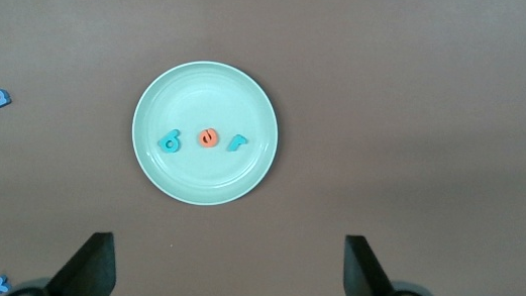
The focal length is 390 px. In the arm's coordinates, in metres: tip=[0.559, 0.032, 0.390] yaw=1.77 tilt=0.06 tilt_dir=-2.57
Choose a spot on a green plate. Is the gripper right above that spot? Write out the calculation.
Green plate: at (197, 97)
Spot straight below the gripper: (254, 126)
Error right in the picture ≈ -0.080 m
Error up in the picture ≈ 0.043 m
Picture right, in the arm's axes = (cos(yaw), sin(yaw)) = (cos(1.77), sin(1.77)) = (-0.198, 0.980)
Picture up, in the arm's axes = (-sin(yaw), cos(yaw)) = (-0.980, -0.198)
Move = error right × picture right + error up × picture up = -0.080 × (-0.198, 0.980) + 0.043 × (-0.980, -0.198) = (-0.026, -0.087) m
Target = tip + move = (0.559, 0.032) + (-0.026, -0.087) = (0.533, -0.055) m
Length of the move = √((-0.026)² + (-0.087)²) = 0.091 m
Lined up (within 0.02 m)? 0.091 ≥ 0.02, so no
